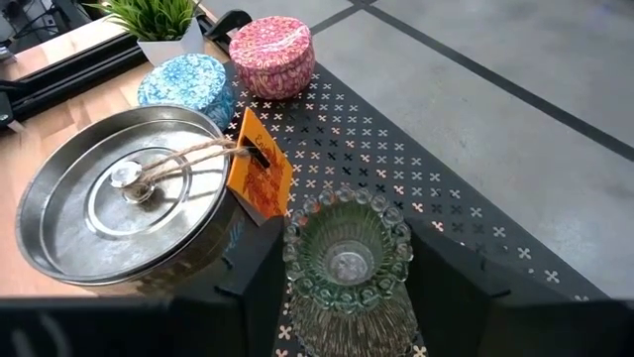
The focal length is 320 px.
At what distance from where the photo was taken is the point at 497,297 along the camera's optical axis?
0.059 meters

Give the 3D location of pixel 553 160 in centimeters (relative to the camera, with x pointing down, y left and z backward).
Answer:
(-7.2, -94.7, -127.1)

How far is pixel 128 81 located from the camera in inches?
19.67

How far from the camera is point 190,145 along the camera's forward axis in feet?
0.411

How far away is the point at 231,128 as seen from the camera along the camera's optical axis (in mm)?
242

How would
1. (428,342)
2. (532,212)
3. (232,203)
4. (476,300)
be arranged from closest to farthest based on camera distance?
(476,300), (428,342), (232,203), (532,212)

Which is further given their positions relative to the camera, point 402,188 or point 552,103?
point 552,103

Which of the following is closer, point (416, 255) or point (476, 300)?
point (476, 300)

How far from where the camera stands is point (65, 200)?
118 mm

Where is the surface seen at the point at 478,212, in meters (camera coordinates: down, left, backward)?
(0.020, -0.097, -0.190)

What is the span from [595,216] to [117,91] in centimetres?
147.4

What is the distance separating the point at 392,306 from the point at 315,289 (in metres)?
0.023

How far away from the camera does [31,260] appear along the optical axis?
0.331 feet

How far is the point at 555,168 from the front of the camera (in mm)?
1251

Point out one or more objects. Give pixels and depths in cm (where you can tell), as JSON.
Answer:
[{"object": "clear glass candle stick holder", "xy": [346, 252]}, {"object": "silver tin", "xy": [125, 202], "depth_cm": 11.5}, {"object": "black mesh rack", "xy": [447, 214]}]

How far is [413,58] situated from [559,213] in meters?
0.996

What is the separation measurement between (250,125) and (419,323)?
0.298 ft

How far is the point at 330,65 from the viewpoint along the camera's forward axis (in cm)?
171.1
